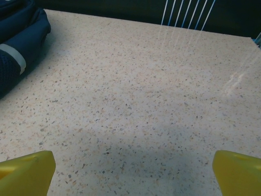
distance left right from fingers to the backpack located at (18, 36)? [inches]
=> Looks like 5.9 in to the left.
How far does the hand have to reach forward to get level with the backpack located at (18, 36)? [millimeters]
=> About 154 mm, forward only.
